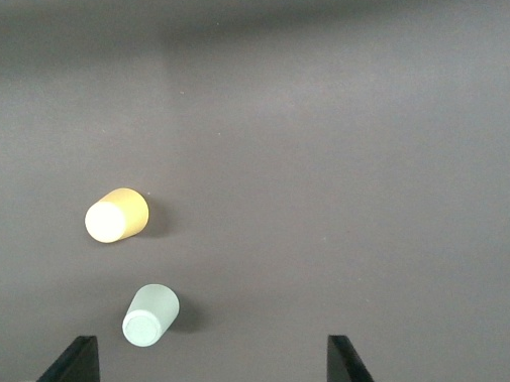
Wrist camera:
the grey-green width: 7 centimetres
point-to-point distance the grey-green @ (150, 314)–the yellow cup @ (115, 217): 14 centimetres
